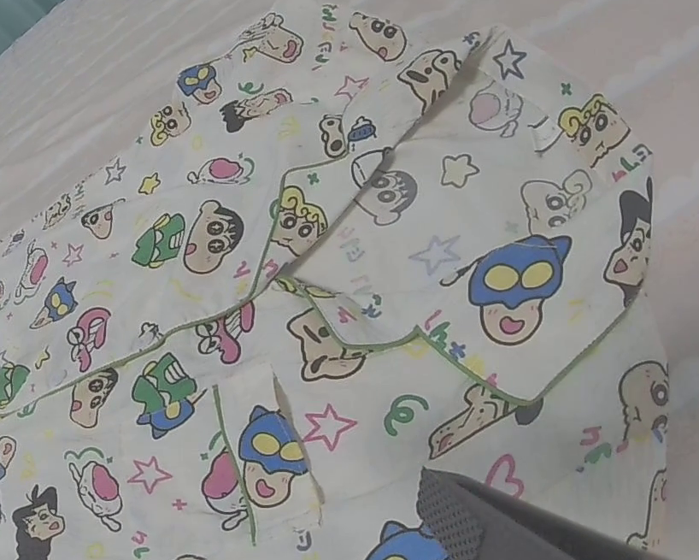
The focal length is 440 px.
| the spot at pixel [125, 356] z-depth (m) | 0.267 |
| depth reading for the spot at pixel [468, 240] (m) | 0.243 |
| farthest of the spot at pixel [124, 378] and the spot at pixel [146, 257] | spot at pixel [146, 257] |
